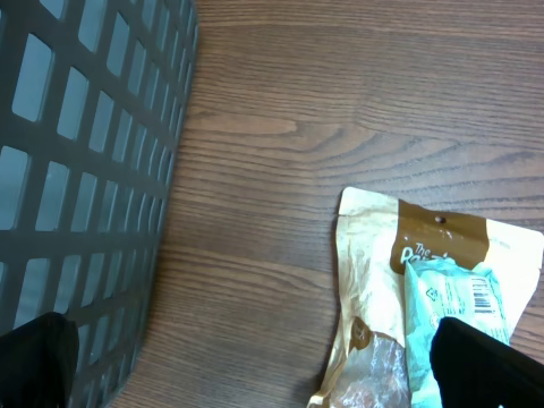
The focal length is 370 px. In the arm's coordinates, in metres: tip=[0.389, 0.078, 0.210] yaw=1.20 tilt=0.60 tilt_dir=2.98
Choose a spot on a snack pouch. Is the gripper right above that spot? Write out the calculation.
Snack pouch: pixel (393, 234)
Where the gripper would land: (281, 277)
Error right in the picture: about 0.084 m
Error up in the picture: about 0.035 m
Picture right, in the arm's axes = (cos(yaw), sin(yaw)) = (cos(1.20), sin(1.20)) = (0.362, 0.932)
Picture up, in the arm's axes = (-sin(yaw), cos(yaw)) = (-0.932, 0.362)
Move = error right * picture right + error up * picture up = 0.084 * (0.362, 0.932) + 0.035 * (-0.932, 0.362) = (-0.002, 0.091) m
Target = tip + move = (0.389, 0.078) + (-0.002, 0.091) = (0.387, 0.169) m
Length of the move = sqrt((-0.002)^2 + 0.091^2) = 0.091 m
Lined up (within 0.02 m)? 0.091 >= 0.02, so no
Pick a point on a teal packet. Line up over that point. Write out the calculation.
Teal packet: pixel (451, 290)
Where the gripper would land: (281, 277)
Error right in the picture: about 0.115 m
Error up in the picture: about -0.004 m
Picture right, in the arm's axes = (cos(yaw), sin(yaw)) = (cos(1.20), sin(1.20)) = (0.362, 0.932)
Picture up, in the arm's axes = (-sin(yaw), cos(yaw)) = (-0.932, 0.362)
Move = error right * picture right + error up * picture up = 0.115 * (0.362, 0.932) + (-0.004) * (-0.932, 0.362) = (0.045, 0.106) m
Target = tip + move = (0.389, 0.078) + (0.045, 0.106) = (0.434, 0.184) m
Length of the move = sqrt(0.045^2 + 0.106^2) = 0.115 m
Lined up before the move (within 0.02 m)? 0.115 >= 0.02, so no
